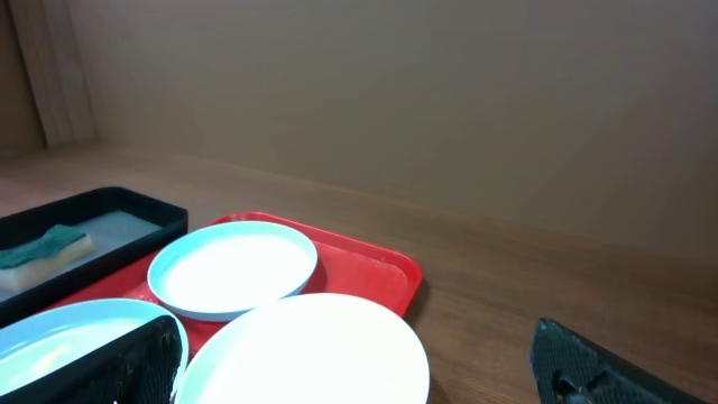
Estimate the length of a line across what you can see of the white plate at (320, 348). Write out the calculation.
Real size: about 18.0 cm
Opposite edges: (202, 348), (422, 348)
Size in the image = 422 - 202 = 220 px
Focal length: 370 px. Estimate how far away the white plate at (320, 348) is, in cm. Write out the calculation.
Distance = focal length * real size / size in the image = 370 * 18.0 / 220 = 30.3 cm
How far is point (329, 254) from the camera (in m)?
0.471
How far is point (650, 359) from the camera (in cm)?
33.6
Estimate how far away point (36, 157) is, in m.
0.763
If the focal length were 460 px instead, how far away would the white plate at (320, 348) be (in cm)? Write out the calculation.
Distance = focal length * real size / size in the image = 460 * 18.0 / 220 = 37.6 cm
